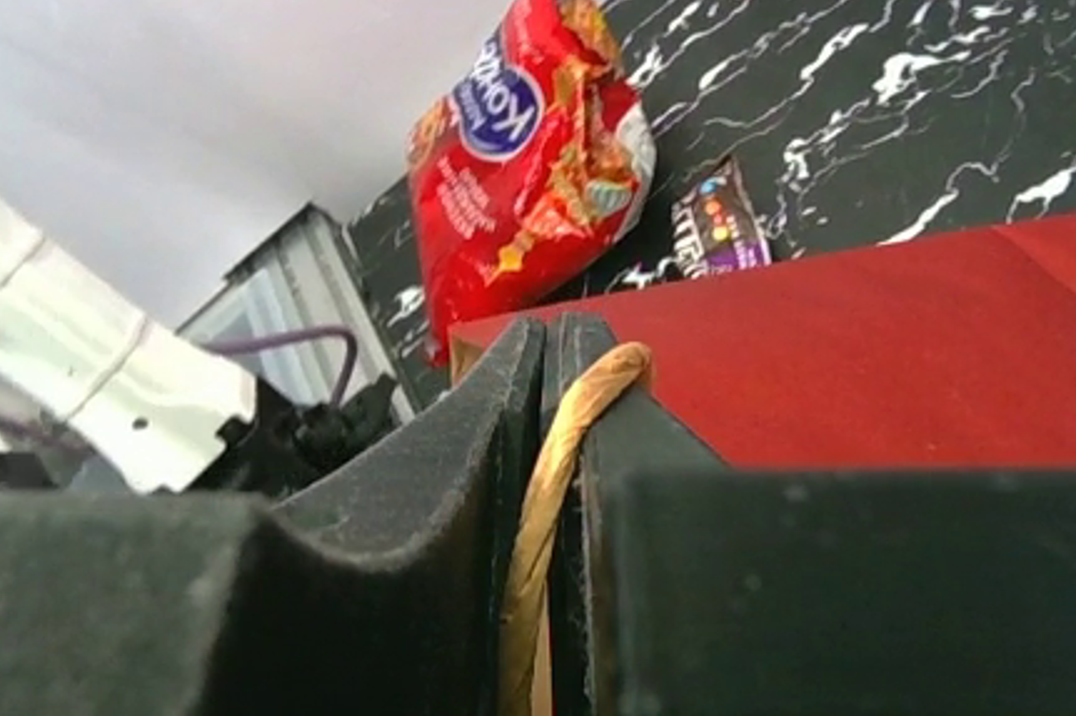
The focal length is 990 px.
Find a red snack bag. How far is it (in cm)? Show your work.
Location: (533, 160)
Edge pixels: (459, 86), (583, 267)
Size in pixels = √((583 - 459)² + (267 - 86)²) = 219 px
Real size ≈ 13.9 cm
Depth = focal length × real size / size in pixels = 990 × 13.9 / 219 = 62.8 cm
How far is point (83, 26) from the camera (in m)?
0.645
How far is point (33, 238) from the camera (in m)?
0.427
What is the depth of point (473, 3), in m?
0.760
